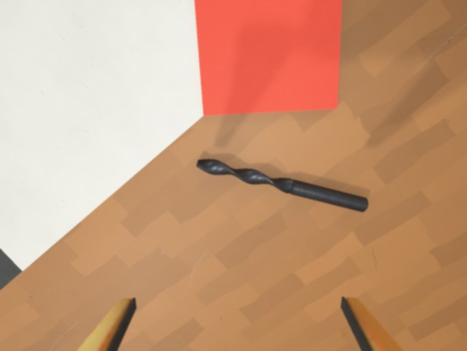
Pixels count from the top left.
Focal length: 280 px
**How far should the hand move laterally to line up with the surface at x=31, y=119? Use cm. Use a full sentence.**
Compared with the fingertips, the surface at x=31, y=119 sits off to the side by 13.8 cm to the left.

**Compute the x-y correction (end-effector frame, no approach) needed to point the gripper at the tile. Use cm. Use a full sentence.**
To point right at the tile, I need to shift 1.8 cm to the right and 10.8 cm up.

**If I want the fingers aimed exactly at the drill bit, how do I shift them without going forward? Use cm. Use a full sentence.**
Lining the jaws up with the drill bit requires a translation of 3.4 cm to the right and 2.7 cm up.

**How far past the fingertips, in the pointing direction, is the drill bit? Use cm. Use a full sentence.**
Depth-wise, along the approach, the drill bit lies in front of the fingers by 7.7 cm.

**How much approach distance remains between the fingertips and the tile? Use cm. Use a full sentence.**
The forward distance from the fingertips along the gripper's pointing direction to the tile is 8.4 cm.

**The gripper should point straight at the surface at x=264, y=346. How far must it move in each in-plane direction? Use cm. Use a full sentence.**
For a straight-on approach to the surface at x=264, y=346, shift the end effector 2.3 cm to the right and 11.4 cm down.

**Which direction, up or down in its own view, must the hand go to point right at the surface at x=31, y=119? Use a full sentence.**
For pointing at the surface at x=31, y=119, the required shift in the wrist image is up.

